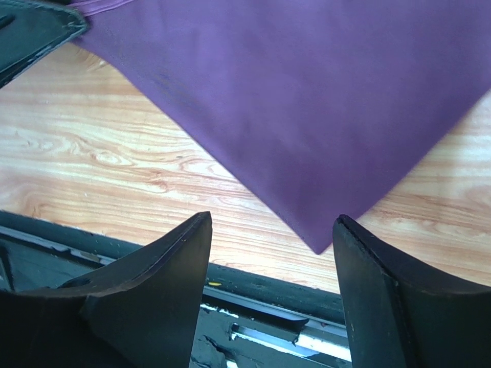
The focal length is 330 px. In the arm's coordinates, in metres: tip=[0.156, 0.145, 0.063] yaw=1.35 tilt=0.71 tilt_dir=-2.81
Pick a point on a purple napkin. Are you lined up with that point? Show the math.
Purple napkin: pixel (317, 88)
Spot straight below the gripper: (308, 187)
Gap right in the picture: about 0.005 m
Gap up in the picture: about 0.056 m
Picture right, in the arm's axes = (cos(yaw), sin(yaw)) = (cos(1.35), sin(1.35)) = (0.219, 0.976)
Picture up, in the arm's axes = (-sin(yaw), cos(yaw)) = (-0.976, 0.219)
Move = gap right * picture right + gap up * picture up = 0.005 * (0.219, 0.976) + 0.056 * (-0.976, 0.219) = (-0.054, 0.017) m
New position = tip + move = (0.156, 0.145) + (-0.054, 0.017) = (0.102, 0.162) m
Length of the move = sqrt((-0.054)^2 + 0.017^2) = 0.057 m
Lined up (within 0.02 m)? 0.057 >= 0.02, so no
